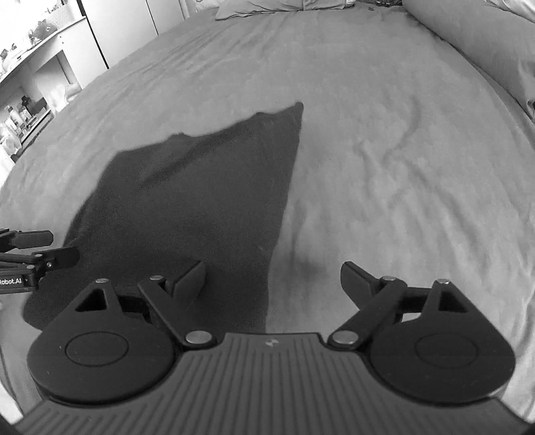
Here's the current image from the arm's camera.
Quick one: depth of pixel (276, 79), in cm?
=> 36.1
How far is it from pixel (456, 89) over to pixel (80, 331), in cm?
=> 51.4
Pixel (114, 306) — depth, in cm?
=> 6.6
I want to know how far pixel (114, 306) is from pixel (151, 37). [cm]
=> 149.8
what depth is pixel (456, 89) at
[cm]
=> 30.3
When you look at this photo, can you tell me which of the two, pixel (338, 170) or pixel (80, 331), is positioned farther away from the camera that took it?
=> pixel (338, 170)
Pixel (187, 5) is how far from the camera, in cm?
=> 113.4
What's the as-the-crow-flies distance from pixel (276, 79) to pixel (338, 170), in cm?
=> 23.5
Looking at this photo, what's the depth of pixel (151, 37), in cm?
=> 99.6
